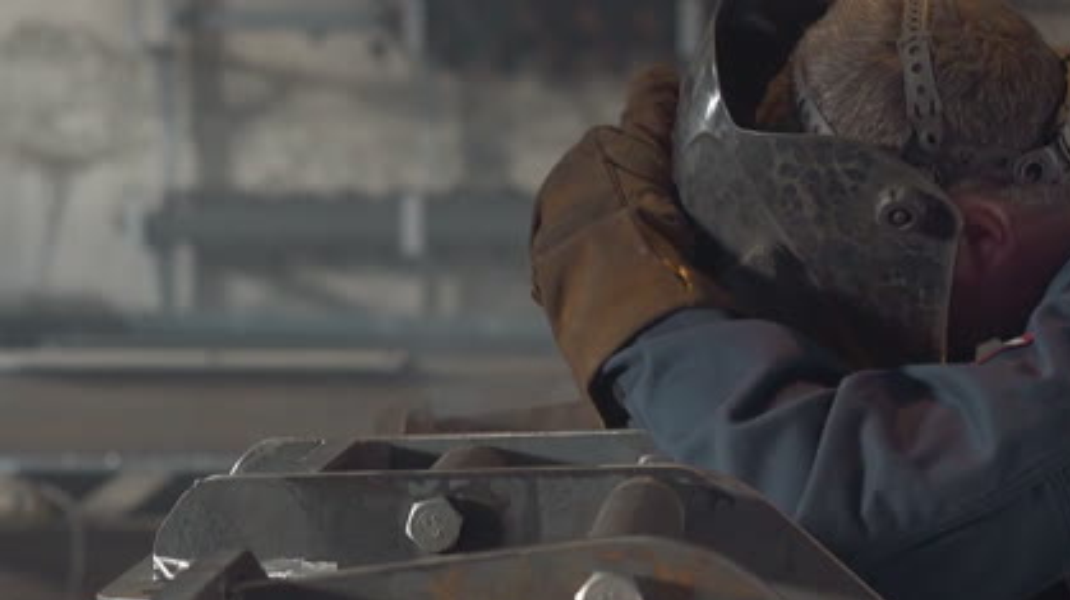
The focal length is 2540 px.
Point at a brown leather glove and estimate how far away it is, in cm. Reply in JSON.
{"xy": [616, 238], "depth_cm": 189.9}
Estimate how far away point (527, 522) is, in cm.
161.5
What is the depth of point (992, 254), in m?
1.889
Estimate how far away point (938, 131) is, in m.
1.829
